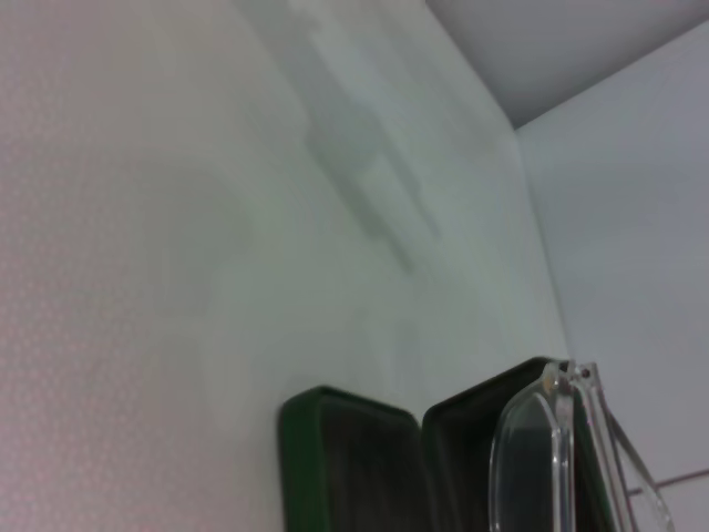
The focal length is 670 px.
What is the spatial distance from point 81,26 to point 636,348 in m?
0.406

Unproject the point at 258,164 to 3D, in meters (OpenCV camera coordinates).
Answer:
(-0.043, -0.044, 0.280)

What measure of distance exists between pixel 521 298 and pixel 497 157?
6.33 inches

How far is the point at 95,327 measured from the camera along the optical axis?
18.4 centimetres

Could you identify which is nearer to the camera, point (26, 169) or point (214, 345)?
point (26, 169)

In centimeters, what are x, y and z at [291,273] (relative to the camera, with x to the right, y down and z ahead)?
(-2.8, 0.2, 26.8)

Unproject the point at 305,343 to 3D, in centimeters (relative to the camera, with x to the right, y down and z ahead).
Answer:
(-2.2, 2.8, 25.6)

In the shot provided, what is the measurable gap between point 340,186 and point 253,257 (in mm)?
92

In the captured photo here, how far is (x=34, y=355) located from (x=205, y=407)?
0.176ft

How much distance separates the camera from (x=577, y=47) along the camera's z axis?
0.623 metres

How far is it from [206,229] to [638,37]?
0.524 m

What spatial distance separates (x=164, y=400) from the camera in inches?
7.54

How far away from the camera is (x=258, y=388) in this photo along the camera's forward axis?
0.738 feet

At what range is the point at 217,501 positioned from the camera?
190 mm

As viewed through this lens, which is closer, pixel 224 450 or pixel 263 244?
pixel 224 450

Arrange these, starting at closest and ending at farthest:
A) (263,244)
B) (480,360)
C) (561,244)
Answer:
(263,244) < (480,360) < (561,244)

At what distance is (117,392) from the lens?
0.585 ft

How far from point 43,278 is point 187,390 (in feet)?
0.169

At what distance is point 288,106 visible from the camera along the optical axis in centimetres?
31.9

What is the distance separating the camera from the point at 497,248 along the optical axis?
48.2cm

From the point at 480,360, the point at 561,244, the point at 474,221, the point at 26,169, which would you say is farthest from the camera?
the point at 561,244

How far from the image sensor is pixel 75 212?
0.638 ft
